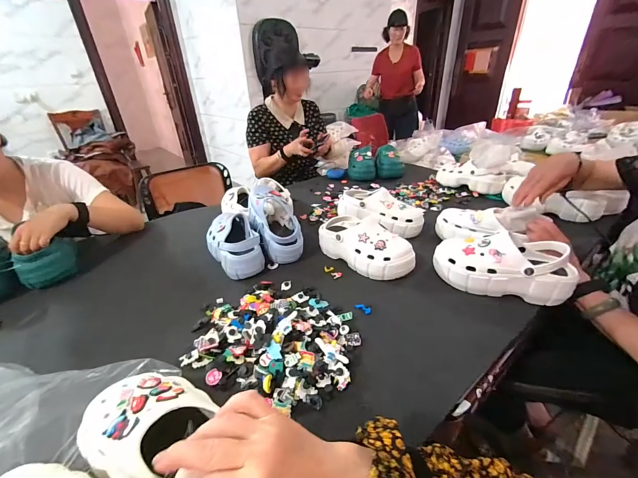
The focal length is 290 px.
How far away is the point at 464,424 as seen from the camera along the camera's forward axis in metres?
1.100

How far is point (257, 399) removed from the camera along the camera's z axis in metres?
0.258

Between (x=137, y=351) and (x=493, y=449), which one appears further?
(x=493, y=449)

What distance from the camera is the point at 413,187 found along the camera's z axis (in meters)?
1.180

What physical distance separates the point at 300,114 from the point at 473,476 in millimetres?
1625

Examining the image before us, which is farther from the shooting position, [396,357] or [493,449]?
[493,449]

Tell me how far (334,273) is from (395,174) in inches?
32.21

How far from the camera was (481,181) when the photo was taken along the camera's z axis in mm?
1081

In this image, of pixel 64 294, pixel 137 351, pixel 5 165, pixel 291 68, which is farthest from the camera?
pixel 291 68

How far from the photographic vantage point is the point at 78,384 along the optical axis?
416 mm

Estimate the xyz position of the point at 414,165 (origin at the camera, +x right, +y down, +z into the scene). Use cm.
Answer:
(52.4, -40.5, 159.8)

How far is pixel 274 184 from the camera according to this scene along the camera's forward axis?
38.60 inches

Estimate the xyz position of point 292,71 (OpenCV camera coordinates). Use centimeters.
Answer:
(-12.8, -81.3, 140.4)

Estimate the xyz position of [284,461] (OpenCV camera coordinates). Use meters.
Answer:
(-0.025, 0.161, 0.210)

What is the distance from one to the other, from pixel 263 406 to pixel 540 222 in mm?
698

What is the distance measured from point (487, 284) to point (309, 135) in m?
1.315

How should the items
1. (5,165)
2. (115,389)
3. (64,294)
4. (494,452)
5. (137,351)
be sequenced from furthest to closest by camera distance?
(494,452), (5,165), (64,294), (137,351), (115,389)

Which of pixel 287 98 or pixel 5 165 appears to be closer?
pixel 5 165

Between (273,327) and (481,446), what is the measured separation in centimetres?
104.1

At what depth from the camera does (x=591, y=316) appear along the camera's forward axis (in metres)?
0.596

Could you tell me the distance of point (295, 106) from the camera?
5.039 feet

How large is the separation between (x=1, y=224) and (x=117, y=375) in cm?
82.1

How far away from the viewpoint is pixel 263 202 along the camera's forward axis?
727 mm
